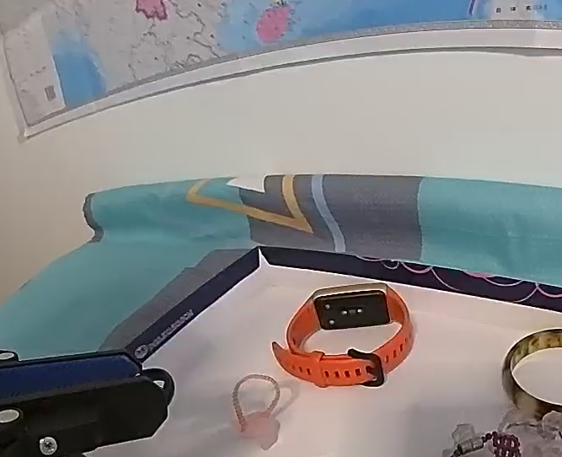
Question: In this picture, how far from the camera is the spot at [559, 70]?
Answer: roughly 11 inches

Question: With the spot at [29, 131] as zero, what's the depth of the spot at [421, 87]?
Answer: roughly -14 inches

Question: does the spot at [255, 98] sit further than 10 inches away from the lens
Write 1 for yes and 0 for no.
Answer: 1

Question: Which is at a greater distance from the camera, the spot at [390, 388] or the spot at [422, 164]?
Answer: the spot at [422, 164]

